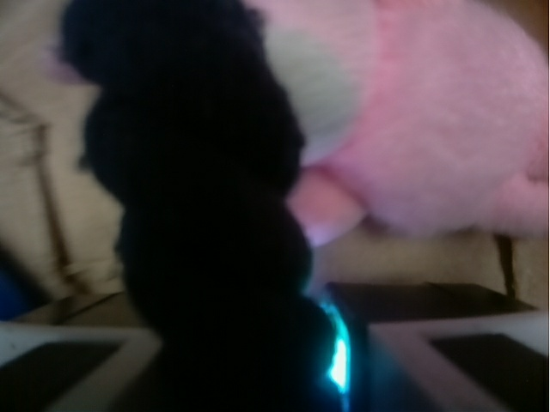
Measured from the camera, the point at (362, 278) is 7.5 centimetres away.
